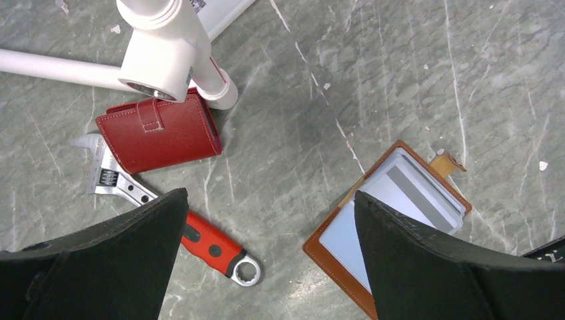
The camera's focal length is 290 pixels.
Could you estimate how far the spot at [376, 303] is from the camera, in inches?
4.5 inches.
Give the 3D distance separating the spot at [154, 238] and the spot at [376, 303]. Measure in inches.
3.6 inches.
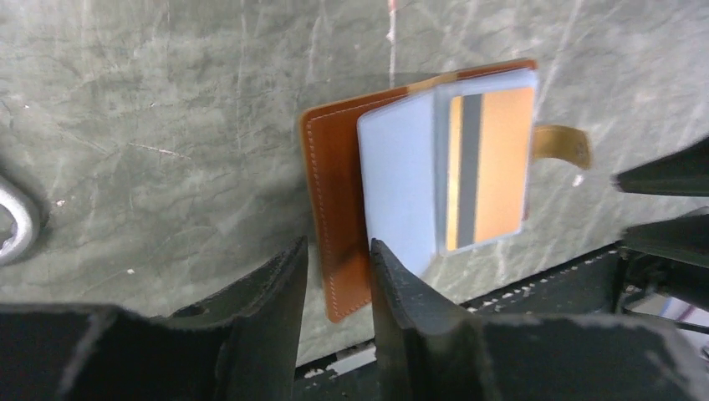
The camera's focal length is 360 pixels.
Could you estimate how far the spot at [272, 180] is from the camera, in inches?
6.3 inches.
Give the 3D distance separating the spot at [586, 194] and the spot at [444, 238]. Measure in inches.
6.4 inches.
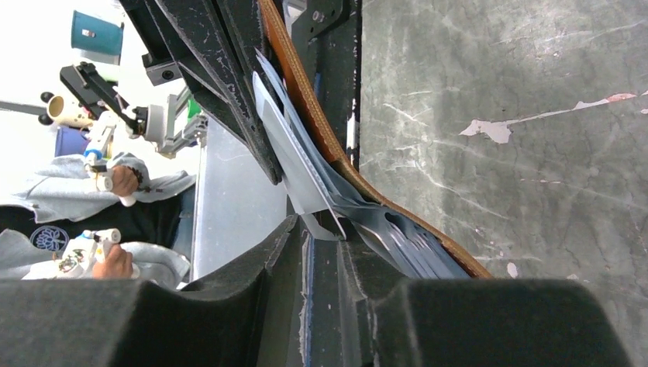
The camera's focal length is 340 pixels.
Could you estimate how far the spot at [491, 74] is from the camera, in inches?
8.1 inches.
Give the 3D distance separating the spot at [418, 63] and the spot at [486, 22]. Measure in inches.
2.2 inches.
